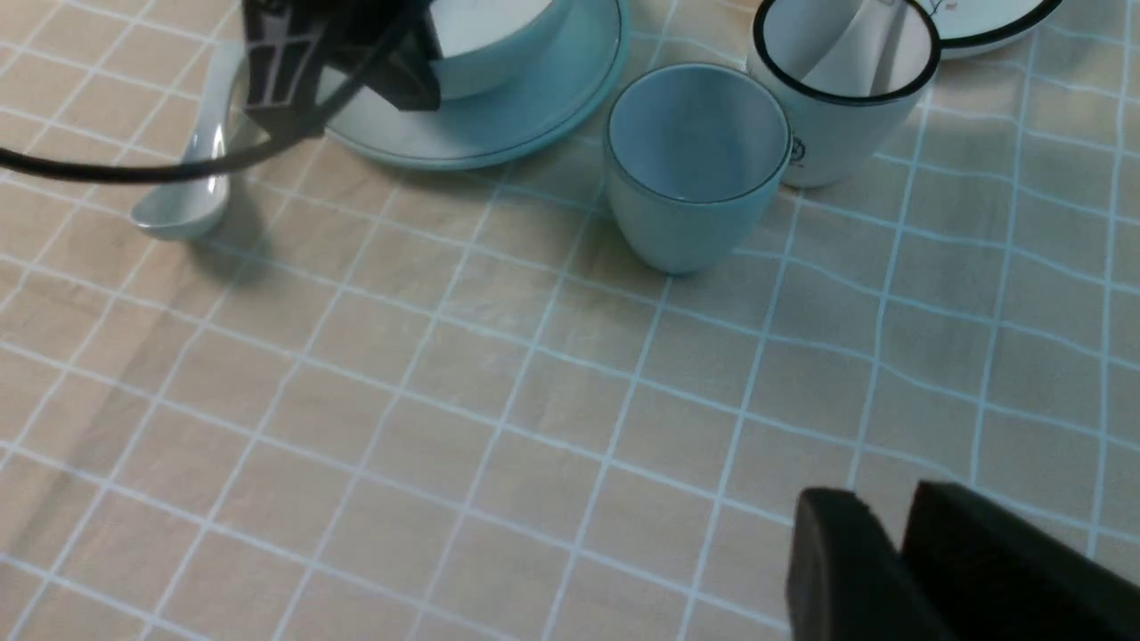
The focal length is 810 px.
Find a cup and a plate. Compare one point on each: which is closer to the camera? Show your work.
Cup: at (698, 134), depth ≈ 35.3 cm
Plate: at (488, 127), depth ≈ 39.6 cm
Comparison: 35.3 < 39.6
Closer to the camera: cup
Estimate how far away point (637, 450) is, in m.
0.337
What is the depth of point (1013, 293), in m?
0.369
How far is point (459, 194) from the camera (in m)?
0.398
